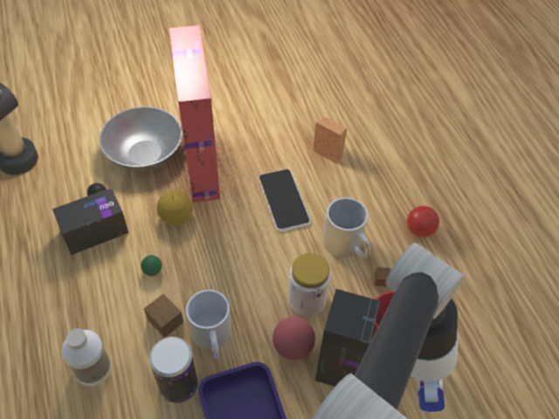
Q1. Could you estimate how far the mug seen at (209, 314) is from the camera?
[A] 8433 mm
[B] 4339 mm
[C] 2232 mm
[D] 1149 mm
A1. D

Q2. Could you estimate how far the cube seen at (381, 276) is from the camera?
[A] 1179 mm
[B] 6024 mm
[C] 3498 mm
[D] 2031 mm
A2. A

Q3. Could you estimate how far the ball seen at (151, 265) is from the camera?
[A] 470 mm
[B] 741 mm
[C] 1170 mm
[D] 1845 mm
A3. C

